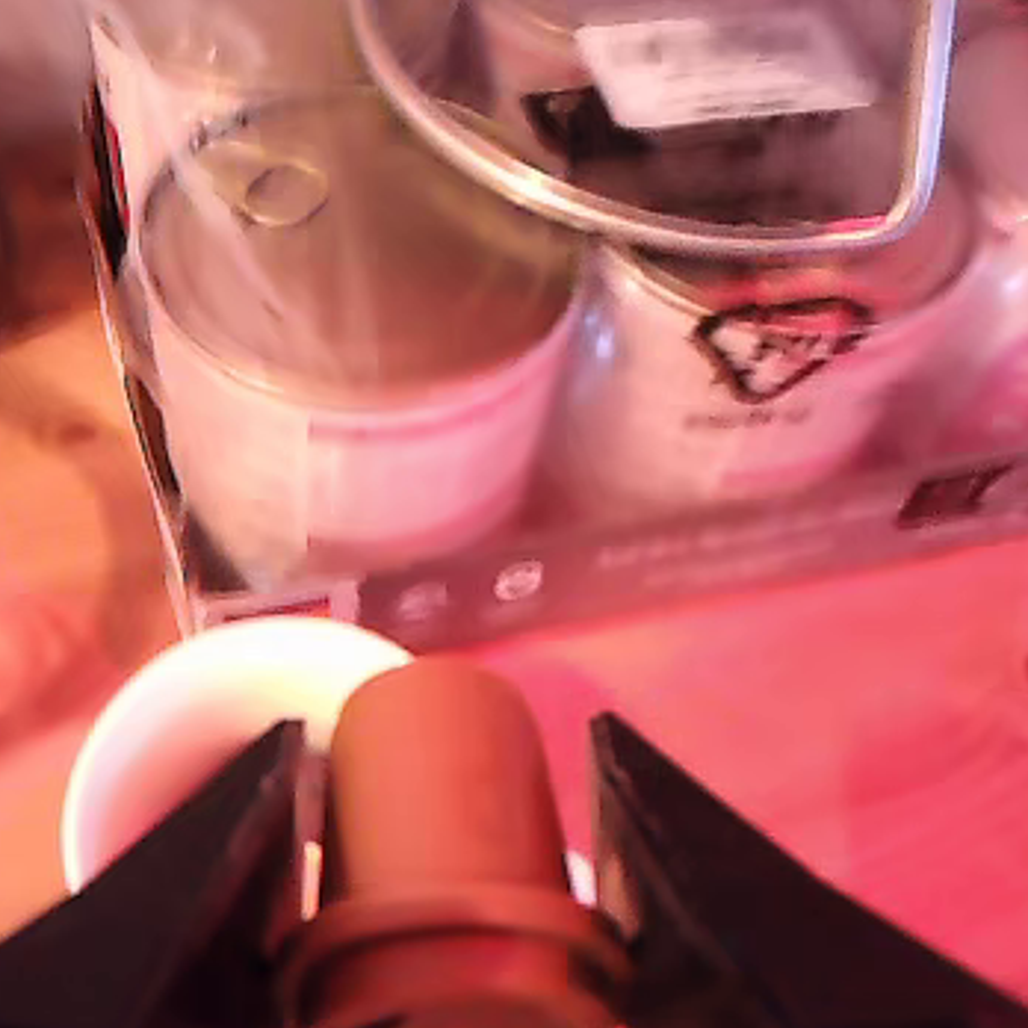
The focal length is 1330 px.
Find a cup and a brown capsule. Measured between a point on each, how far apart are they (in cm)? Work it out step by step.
Cup: at (169, 734), depth ≈ 28.5 cm
Brown capsule: at (441, 911), depth ≈ 9.5 cm
Difference in the image plane ≈ 5.7 cm
Depth difference = 28.5 - 9.5 = 19.0 cm
Straight-line distance = √(difference in the image plane² + depth difference²) = √(5.7² + 19.0²) = 19.8 cm
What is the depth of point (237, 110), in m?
0.316
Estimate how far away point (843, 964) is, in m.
0.081
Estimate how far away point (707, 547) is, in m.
0.357
